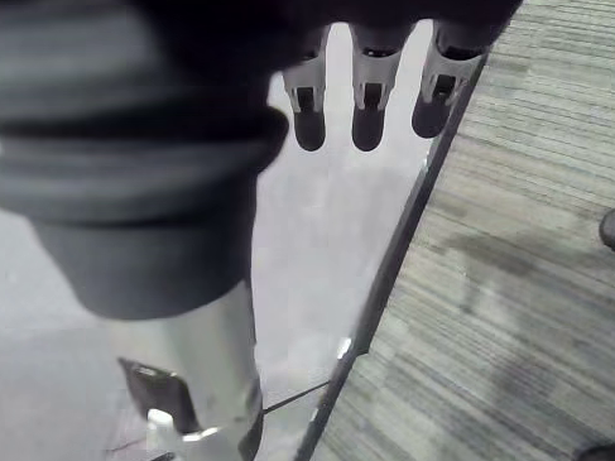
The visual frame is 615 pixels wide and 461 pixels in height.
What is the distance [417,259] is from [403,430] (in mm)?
302

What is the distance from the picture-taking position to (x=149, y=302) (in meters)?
0.056

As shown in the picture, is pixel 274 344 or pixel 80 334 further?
pixel 274 344

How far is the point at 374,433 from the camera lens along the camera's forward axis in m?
0.688

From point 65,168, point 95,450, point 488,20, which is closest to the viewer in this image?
point 65,168

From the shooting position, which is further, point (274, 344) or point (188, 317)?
point (274, 344)

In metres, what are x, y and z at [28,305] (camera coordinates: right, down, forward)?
(-0.190, 0.051, 0.263)

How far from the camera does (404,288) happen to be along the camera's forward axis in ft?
2.233

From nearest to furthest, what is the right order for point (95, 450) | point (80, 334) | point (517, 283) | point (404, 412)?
point (80, 334), point (95, 450), point (517, 283), point (404, 412)

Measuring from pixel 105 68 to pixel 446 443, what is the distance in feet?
2.375

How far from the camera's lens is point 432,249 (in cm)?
65.9

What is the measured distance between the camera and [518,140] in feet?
1.959

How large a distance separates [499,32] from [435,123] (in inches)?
2.46

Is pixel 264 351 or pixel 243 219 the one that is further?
pixel 264 351

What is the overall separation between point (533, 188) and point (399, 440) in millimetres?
480

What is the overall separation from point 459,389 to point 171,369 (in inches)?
25.78

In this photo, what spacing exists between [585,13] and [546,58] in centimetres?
7.7

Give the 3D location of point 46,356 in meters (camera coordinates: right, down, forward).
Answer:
(-0.195, 0.094, 0.286)

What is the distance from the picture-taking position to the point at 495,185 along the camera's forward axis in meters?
0.610

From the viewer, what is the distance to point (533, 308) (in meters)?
0.561

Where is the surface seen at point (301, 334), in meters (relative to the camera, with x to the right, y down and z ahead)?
(-0.009, 0.151, 0.555)

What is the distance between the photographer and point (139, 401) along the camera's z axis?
0.069 meters

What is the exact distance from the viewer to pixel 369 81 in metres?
0.142
